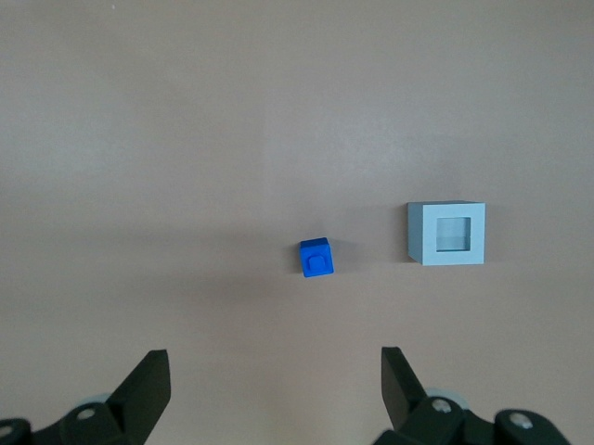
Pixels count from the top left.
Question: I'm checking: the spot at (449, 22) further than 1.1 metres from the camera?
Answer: No.

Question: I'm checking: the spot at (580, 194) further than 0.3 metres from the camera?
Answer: Yes.

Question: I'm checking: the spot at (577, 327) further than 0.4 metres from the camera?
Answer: Yes.

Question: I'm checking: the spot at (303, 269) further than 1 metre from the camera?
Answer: No.

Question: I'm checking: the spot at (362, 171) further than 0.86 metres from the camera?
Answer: No.

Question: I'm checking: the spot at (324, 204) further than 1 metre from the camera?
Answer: No.

